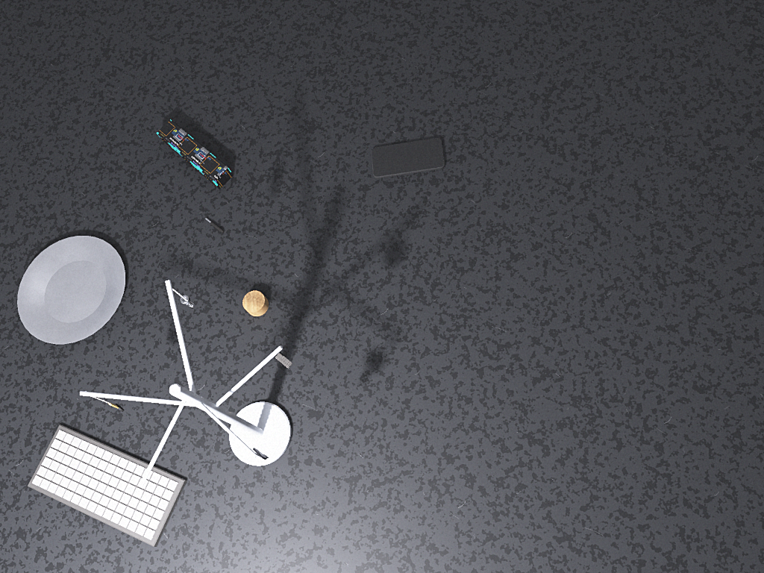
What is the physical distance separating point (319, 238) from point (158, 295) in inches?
14.35

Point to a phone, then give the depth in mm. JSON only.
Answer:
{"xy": [407, 158], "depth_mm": 1581}

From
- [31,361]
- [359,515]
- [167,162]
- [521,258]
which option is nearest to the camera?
[359,515]

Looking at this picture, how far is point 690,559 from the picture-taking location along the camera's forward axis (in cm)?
123.8

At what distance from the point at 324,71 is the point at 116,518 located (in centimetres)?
105.0

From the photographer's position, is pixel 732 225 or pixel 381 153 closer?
pixel 732 225

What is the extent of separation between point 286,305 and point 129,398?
0.433 meters

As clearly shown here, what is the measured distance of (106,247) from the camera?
1.613 metres

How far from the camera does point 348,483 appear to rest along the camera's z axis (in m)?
1.372

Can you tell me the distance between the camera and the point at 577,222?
58.18 inches

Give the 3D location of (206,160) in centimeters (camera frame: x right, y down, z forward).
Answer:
(-38.7, -27.7, 162.6)

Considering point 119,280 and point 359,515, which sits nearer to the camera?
point 359,515

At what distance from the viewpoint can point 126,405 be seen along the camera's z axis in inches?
58.91

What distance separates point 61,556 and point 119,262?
1.965 feet

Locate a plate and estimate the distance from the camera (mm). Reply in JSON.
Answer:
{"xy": [71, 289], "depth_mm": 1606}

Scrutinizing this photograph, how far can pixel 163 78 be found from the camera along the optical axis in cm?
177.3

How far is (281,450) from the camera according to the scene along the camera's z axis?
139.9 centimetres

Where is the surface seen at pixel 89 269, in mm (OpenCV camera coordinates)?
(-641, -37, 1617)

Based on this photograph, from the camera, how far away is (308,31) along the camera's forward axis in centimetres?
175.2
